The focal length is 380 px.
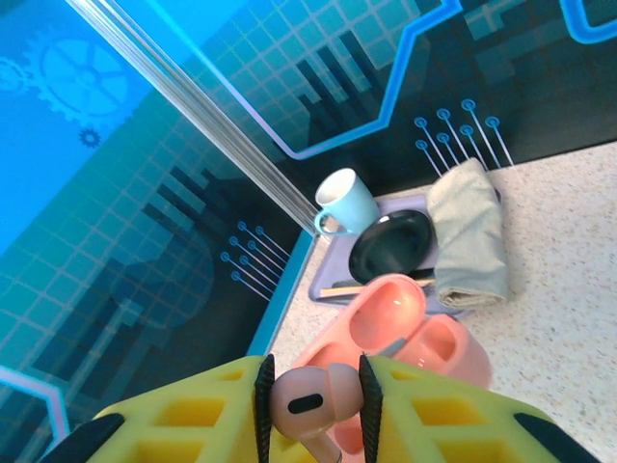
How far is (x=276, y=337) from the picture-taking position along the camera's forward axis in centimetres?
69.5

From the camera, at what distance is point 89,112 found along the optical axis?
1.909 ft

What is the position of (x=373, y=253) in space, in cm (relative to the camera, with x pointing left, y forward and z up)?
(-10.6, 62.7, -2.9)

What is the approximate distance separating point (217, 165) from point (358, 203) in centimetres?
28.8

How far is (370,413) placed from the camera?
81 mm

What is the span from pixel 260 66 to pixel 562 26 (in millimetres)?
407

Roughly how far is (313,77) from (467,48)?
22.4cm

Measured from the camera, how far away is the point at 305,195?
0.84m

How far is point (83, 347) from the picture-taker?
0.54 meters

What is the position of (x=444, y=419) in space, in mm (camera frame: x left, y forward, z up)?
(-26, 71, -35)

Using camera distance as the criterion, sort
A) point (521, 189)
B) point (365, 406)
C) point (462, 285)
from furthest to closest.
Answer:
point (521, 189), point (462, 285), point (365, 406)

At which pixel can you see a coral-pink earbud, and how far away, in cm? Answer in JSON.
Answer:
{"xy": [310, 400], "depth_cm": 8.1}

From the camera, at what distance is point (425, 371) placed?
3.13 inches

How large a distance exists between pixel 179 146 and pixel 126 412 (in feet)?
2.23

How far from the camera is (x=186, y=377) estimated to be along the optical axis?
63.5 centimetres

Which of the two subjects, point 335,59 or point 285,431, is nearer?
point 285,431

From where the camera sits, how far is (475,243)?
47.5cm

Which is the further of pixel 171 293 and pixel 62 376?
pixel 171 293

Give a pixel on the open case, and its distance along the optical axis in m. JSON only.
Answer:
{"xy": [405, 333], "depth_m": 0.130}
